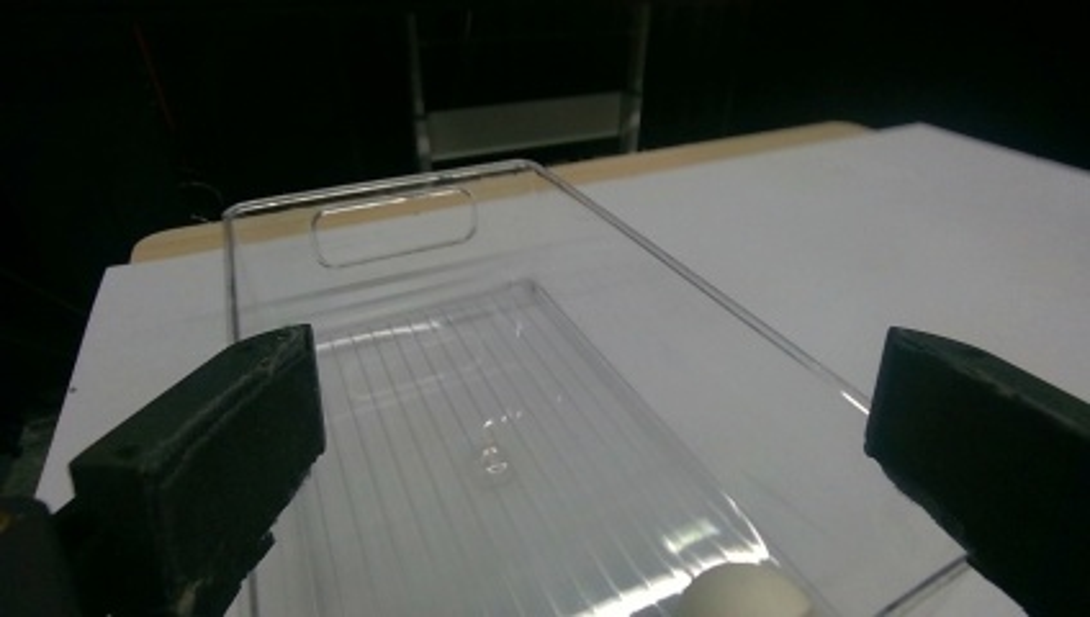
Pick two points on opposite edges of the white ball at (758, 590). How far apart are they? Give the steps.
Real size ≈ 3.0 cm
Endpoints: (687, 590), (800, 590)
Size in pixels = 800 - 687 = 113 px
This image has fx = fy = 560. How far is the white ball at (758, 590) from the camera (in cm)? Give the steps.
Depth = focal length · real size / size in pixels = 560 · 3.0 / 113 = 14.9 cm
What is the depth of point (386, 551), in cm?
19.7
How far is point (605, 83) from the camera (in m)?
1.904
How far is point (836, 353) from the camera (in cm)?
29.6
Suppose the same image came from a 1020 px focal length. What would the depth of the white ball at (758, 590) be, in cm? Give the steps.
Depth = focal length · real size / size in pixels = 1020 · 3.0 / 113 = 27.1 cm
